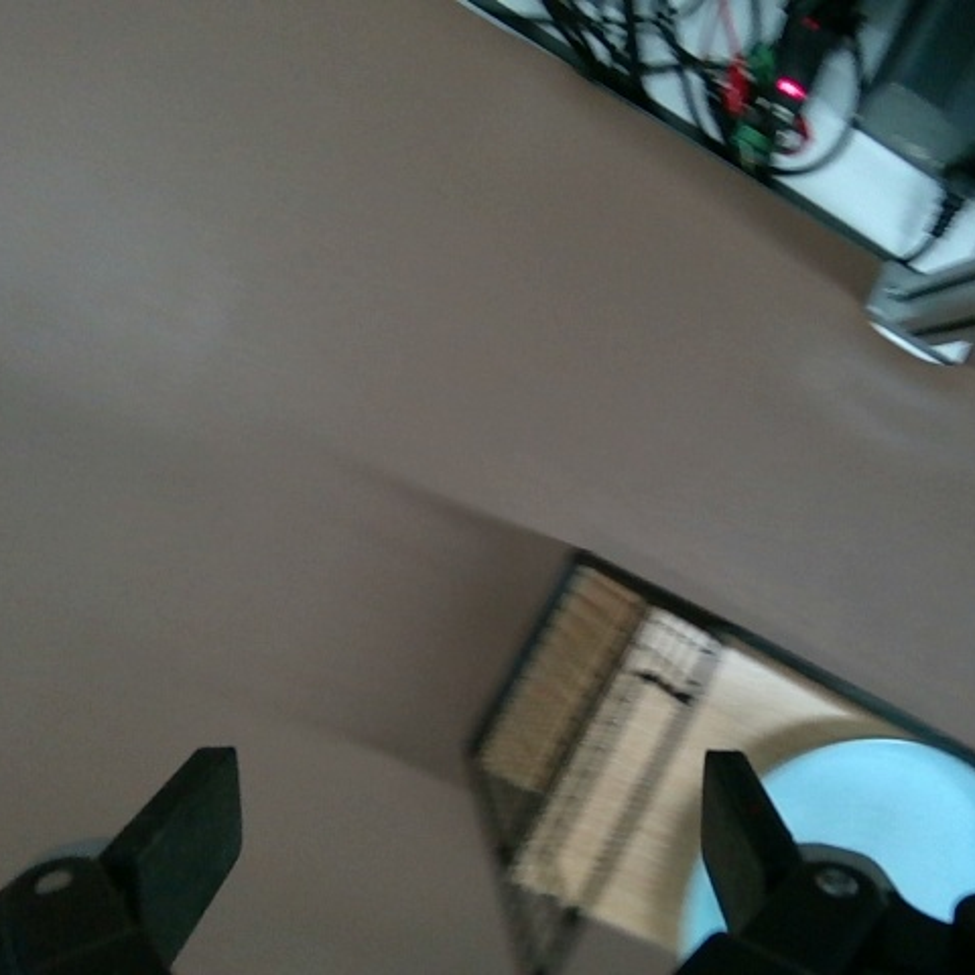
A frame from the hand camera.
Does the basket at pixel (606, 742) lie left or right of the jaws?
I'm going with right.
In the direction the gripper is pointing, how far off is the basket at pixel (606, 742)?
21.4cm along the approach axis.
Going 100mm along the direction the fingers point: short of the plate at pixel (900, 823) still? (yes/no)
yes
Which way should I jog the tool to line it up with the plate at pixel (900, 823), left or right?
It's right for the plate at pixel (900, 823).
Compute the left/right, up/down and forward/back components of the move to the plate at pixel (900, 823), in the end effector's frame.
Go 20.6cm right, 12.7cm down and 22.8cm forward.
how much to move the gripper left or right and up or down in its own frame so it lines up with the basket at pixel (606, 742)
It's 5.2cm right and 7.7cm down.
